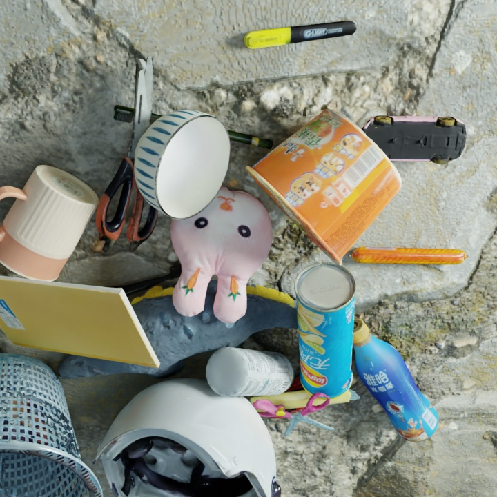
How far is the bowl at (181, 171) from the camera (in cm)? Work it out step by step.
Edge pixels: (181, 110), (181, 219)
Real size parallel to the image plane: about 11.8 cm
Size in pixels = 219 - 110 = 109 px
Focal length: about 630 px
Distance from the camera = focal length * real size / size in pixels = 630 * 11.8 / 109 = 68.2 cm
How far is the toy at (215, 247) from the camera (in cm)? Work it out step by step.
Edge pixels: (224, 187), (224, 323)
Real size parallel to the image plane: about 15.9 cm
Size in pixels = 323 - 187 = 136 px
Distance from the camera = focal length * real size / size in pixels = 630 * 15.9 / 136 = 73.7 cm
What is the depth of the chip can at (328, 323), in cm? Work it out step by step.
Edge pixels: (330, 264), (330, 397)
Real size parallel to the image plane: about 16.6 cm
Size in pixels = 397 - 264 = 133 px
Distance from the camera = focal length * real size / size in pixels = 630 * 16.6 / 133 = 78.6 cm
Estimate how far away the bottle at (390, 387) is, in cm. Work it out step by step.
Edge pixels: (355, 318), (433, 433)
Real size parallel to the image plane: about 19.3 cm
Size in pixels = sqrt((433 - 355)^2 + (433 - 318)^2) = 139 px
Distance from the camera = focal length * real size / size in pixels = 630 * 19.3 / 139 = 87.5 cm
